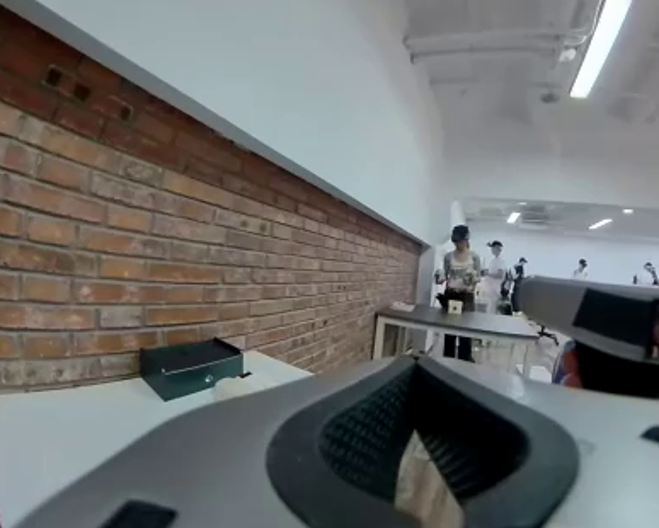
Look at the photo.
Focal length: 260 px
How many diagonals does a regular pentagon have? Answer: A regular pentagon has five diagonals.
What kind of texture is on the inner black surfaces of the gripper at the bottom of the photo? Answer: A bumpy, grid-like texture
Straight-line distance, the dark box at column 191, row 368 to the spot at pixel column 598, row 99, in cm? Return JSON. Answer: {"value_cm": 414}
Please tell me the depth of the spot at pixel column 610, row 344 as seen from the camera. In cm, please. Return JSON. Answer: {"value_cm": 7}
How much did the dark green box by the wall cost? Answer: I can't tell what the box cost from a photo.
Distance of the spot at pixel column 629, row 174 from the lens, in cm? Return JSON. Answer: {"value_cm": 162}
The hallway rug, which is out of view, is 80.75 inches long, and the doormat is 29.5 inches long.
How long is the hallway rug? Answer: 80.75 inches
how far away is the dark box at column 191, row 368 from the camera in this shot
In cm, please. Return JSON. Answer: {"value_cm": 64}
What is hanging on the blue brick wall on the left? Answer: The brick wall isn't blue; it's reddish-brown, and nothing is hanging on its bricks.
